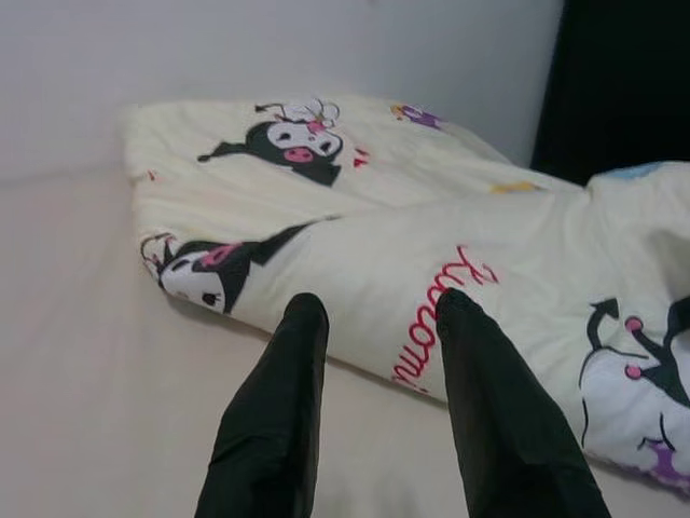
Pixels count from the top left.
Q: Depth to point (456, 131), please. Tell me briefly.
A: Looks like 74.5 centimetres.
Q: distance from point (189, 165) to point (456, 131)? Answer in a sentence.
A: They're about 43.7 centimetres apart.
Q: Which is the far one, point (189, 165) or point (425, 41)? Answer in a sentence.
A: The farther one is point (425, 41).
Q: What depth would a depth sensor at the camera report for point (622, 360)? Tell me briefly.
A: Depth: 28.4 centimetres.
